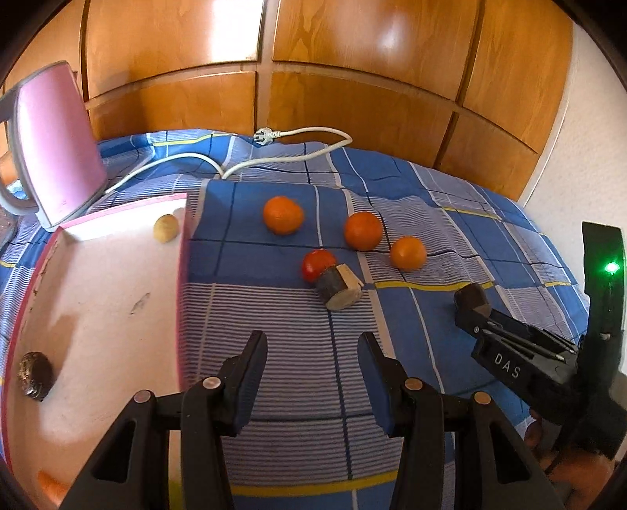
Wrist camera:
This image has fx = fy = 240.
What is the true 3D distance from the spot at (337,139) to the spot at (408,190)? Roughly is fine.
17 cm
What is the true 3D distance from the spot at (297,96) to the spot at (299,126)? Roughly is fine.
6 cm
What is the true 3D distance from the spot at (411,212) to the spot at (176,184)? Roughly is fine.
30 cm
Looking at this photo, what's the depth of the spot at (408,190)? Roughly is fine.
33 cm
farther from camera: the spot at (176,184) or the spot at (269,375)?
the spot at (176,184)
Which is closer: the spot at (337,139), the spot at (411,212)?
the spot at (411,212)
